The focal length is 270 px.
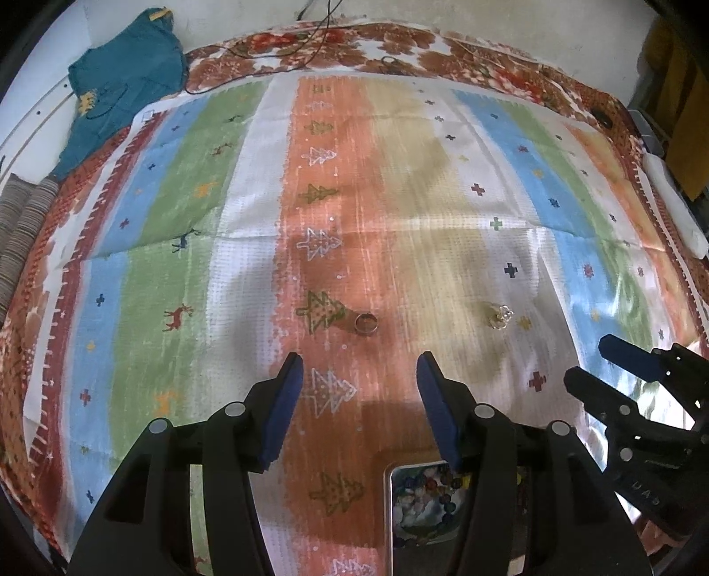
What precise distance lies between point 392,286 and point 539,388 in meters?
0.172

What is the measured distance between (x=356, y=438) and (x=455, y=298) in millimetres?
148

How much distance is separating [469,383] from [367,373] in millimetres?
87

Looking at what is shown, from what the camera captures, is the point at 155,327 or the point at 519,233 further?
the point at 519,233

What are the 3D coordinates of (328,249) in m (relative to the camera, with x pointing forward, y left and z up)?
(0.251, 0.029, 0.040)

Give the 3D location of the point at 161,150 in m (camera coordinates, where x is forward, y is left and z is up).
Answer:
(0.315, 0.327, 0.233)

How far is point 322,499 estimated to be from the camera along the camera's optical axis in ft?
0.517

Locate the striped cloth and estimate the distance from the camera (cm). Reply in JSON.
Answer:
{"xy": [177, 275], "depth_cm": 22.6}

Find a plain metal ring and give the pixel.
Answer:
(367, 322)

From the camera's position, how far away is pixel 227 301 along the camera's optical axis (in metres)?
0.221

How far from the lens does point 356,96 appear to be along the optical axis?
37.7 centimetres

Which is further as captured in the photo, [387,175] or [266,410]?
[387,175]

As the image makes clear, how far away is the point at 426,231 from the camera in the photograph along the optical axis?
0.264 meters

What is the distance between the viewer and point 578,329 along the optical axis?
0.753ft

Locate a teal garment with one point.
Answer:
(120,84)

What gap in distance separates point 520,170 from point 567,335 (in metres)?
0.252

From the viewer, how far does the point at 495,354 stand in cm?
21.7

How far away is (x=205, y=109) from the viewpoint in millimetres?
362

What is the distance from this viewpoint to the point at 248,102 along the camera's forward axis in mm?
361

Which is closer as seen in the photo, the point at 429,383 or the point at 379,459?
the point at 429,383
